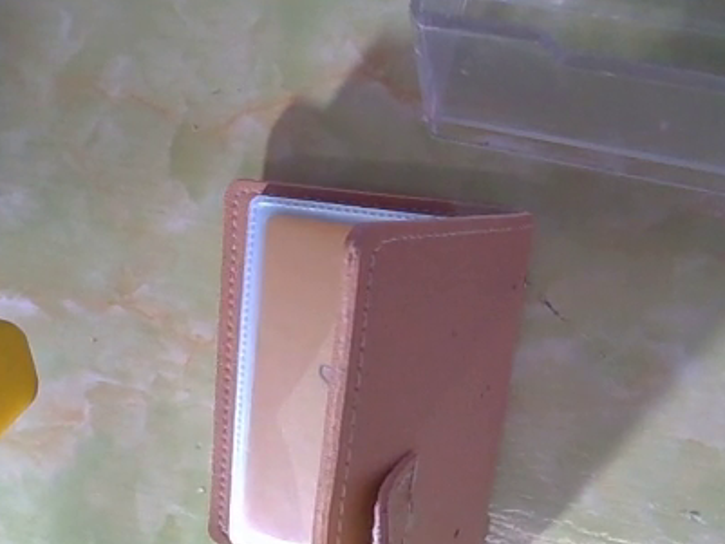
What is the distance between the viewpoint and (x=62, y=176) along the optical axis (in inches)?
8.01

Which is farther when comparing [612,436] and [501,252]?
[612,436]

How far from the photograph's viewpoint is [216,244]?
0.194 m

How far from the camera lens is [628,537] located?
175mm

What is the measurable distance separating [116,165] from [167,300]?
0.131 feet

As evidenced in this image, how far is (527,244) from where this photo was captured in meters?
0.166

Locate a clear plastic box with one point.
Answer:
(675, 53)

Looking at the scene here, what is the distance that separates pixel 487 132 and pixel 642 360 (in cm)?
6.7

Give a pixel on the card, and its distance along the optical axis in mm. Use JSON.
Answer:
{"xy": [297, 367], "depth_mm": 167}

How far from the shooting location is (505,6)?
6.58 inches

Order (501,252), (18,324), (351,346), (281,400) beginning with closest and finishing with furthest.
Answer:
(351,346) < (501,252) < (281,400) < (18,324)

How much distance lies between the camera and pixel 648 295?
167 millimetres

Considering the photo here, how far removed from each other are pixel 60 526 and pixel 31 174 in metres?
0.111

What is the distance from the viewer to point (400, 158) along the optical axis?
0.585 ft

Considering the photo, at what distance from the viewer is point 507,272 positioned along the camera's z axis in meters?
0.153

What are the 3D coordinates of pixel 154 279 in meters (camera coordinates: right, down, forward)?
(-0.059, 0.002, 0.200)

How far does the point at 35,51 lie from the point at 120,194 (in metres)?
0.046

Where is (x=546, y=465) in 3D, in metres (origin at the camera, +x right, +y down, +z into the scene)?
(0.048, 0.050, 0.178)

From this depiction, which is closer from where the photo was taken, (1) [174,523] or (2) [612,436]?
(2) [612,436]
